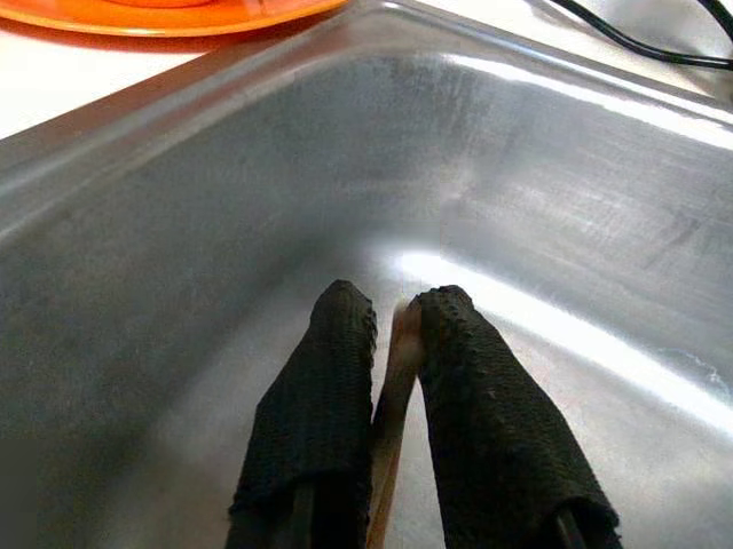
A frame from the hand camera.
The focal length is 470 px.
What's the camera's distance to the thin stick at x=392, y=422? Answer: 8.4 centimeters.
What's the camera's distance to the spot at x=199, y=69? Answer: 20.0 centimeters.
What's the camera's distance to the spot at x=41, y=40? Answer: 19.8 centimeters.
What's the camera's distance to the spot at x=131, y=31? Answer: 18.9 centimeters.
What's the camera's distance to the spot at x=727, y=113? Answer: 25.2 centimeters.
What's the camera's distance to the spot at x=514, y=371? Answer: 6.9 centimeters.
